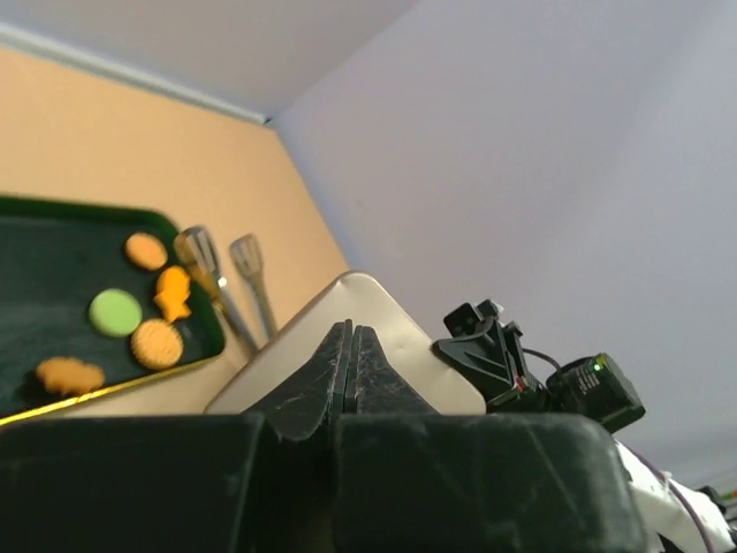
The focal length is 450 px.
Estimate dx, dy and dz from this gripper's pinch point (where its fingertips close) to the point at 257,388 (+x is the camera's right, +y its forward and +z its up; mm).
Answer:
(-83, 201, -66)

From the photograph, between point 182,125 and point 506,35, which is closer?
point 182,125

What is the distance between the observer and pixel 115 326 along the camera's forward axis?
40.2cm

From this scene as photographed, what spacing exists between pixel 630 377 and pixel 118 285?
2.615 feet

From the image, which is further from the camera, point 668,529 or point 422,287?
point 422,287

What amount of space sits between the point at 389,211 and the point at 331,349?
2.605 feet

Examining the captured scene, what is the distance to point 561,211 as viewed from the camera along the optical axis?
0.784m

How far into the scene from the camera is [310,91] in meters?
0.919

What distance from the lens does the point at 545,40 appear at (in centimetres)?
75.3

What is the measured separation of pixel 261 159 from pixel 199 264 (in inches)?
15.12

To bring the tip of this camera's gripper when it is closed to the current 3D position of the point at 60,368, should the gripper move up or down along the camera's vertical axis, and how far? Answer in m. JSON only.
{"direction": "down", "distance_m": 0.048}

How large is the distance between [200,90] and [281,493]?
32.69 inches

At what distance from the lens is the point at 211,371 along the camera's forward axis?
481mm

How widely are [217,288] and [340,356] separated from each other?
1.407 ft

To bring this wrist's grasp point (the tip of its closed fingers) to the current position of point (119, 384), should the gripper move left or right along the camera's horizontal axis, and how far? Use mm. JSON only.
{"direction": "left", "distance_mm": 201}

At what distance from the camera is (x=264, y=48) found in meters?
0.739

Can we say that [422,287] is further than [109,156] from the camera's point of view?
Yes

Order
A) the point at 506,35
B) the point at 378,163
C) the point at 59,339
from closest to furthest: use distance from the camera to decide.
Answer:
the point at 59,339, the point at 506,35, the point at 378,163

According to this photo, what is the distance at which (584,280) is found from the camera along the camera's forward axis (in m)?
0.787

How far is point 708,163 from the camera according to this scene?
0.703 metres

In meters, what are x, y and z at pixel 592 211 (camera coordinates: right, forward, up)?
(0.378, 0.768, 0.123)

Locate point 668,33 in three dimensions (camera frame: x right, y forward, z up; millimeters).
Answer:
(462, 694, 387)

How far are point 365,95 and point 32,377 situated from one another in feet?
2.432

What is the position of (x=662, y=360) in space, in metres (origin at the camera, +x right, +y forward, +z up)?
(0.498, 0.763, -0.132)

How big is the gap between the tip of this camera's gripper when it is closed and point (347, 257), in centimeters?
78.6

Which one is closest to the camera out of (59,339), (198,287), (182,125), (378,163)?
(59,339)

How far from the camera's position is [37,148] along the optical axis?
43.8 centimetres
